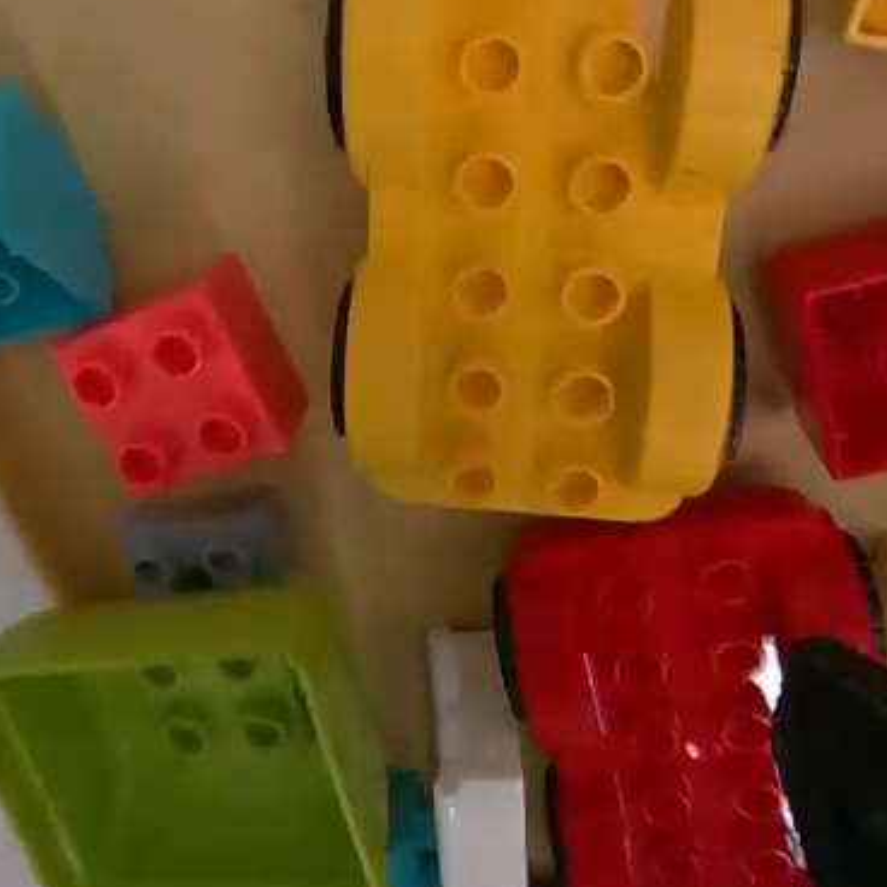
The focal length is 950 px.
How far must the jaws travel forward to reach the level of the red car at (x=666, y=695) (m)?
Around 0.05 meters

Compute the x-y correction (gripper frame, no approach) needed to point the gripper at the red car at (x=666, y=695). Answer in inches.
2 inches to the right, 2 inches down

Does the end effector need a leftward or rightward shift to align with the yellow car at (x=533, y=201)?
Right

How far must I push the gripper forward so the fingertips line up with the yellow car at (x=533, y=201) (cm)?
Around 6 centimeters

